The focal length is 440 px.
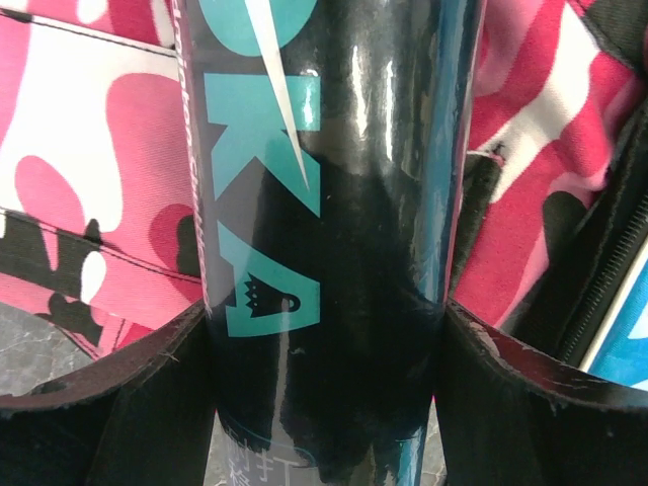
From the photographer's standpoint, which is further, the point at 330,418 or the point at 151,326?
the point at 151,326

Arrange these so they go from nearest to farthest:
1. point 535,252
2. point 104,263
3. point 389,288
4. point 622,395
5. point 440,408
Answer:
1. point 622,395
2. point 389,288
3. point 440,408
4. point 535,252
5. point 104,263

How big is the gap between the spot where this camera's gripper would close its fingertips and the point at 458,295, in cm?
4.6

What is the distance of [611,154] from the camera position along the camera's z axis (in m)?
0.123

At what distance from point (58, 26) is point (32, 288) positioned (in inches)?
4.22

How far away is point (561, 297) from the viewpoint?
5.87 inches

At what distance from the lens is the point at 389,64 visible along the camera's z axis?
0.249 ft

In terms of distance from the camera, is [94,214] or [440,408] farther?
[94,214]

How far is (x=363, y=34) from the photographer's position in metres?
0.073

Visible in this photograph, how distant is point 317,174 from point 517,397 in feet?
0.170

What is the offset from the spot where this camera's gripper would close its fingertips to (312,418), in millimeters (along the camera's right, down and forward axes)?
(-4, 22, -46)

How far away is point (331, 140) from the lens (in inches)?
3.15

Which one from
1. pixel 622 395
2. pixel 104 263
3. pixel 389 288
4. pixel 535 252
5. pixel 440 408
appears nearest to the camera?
pixel 622 395

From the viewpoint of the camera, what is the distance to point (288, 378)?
0.099m

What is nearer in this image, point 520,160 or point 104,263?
point 520,160

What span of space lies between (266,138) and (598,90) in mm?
94

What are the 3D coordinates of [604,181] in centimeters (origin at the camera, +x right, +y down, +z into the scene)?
(8.3, -1.8, 12.7)

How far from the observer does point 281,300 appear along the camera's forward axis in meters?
0.092

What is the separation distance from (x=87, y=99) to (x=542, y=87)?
0.139 meters

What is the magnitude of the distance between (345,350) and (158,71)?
102 mm

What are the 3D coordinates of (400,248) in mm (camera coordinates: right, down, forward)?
(16, 1, 91)

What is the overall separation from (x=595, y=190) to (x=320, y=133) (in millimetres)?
97

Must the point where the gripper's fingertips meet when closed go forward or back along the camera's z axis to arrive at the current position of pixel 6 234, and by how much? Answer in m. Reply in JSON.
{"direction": "forward", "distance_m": 0.026}

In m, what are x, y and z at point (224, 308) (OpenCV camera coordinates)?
(-0.023, 0.015, 0.100)

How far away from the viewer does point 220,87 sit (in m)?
0.081

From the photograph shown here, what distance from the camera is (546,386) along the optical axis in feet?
0.227

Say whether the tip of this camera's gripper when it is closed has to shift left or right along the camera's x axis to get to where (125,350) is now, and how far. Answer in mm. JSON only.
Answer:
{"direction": "left", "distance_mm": 43}
